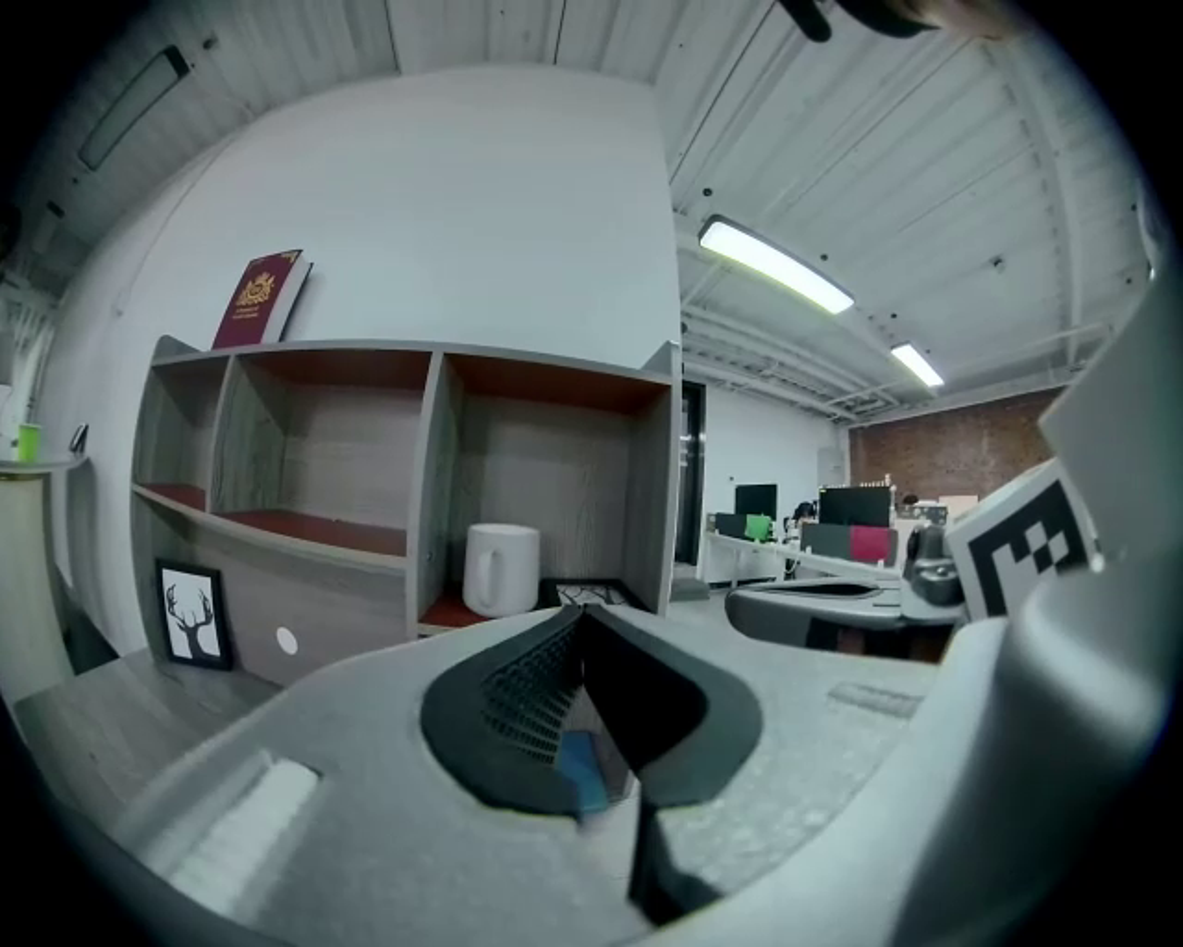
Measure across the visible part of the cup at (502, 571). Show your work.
Actual size ~ 8.1 cm
Edges: (464, 571), (540, 571)
Apparent size = 540 - 464 = 76 px
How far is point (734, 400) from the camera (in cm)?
351.5
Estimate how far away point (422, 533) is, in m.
0.242
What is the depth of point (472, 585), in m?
0.266
